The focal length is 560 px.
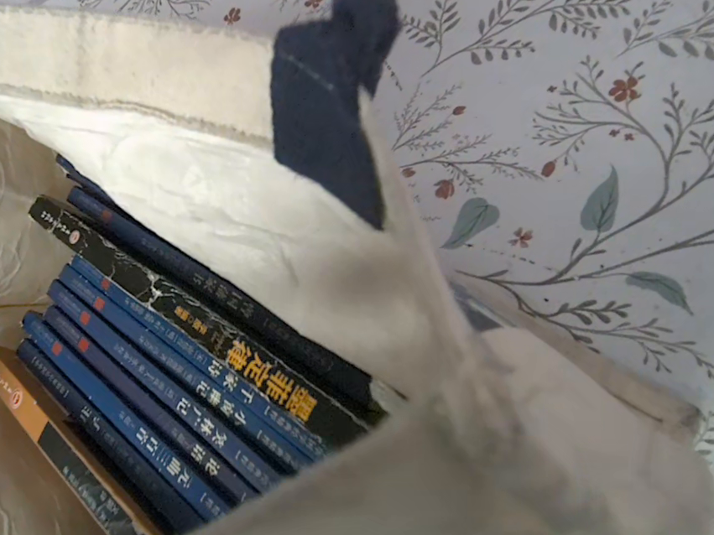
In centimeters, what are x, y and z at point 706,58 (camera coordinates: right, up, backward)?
(16.4, 9.7, -32.6)

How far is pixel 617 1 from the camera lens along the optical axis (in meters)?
0.350

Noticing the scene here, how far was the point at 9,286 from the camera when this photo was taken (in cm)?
26.7

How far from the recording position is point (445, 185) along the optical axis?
351 mm

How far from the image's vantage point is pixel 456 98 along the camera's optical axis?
364mm

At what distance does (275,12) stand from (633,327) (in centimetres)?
31.5

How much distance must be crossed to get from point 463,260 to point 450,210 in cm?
3.0

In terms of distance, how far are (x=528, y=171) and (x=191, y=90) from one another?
0.240 meters

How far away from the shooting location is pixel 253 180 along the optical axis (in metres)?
0.141

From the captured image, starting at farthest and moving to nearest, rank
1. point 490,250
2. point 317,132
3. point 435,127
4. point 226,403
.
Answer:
point 435,127 > point 490,250 > point 226,403 > point 317,132

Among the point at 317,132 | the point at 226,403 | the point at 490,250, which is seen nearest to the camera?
the point at 317,132

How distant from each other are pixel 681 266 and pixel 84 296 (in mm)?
279

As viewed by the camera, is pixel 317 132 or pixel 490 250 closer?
pixel 317 132

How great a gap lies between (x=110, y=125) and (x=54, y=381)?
15.1 centimetres

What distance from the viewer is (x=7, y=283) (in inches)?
10.50

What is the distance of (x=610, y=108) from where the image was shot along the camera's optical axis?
13.14 inches

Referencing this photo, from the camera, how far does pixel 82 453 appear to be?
0.225m

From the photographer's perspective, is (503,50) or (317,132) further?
(503,50)

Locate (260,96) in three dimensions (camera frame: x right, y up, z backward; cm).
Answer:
(-2.2, 3.6, -12.3)

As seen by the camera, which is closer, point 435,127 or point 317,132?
point 317,132

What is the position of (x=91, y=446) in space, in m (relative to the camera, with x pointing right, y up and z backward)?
(-0.121, -0.077, -0.237)

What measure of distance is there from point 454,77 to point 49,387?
0.288m

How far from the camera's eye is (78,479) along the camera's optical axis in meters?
0.222
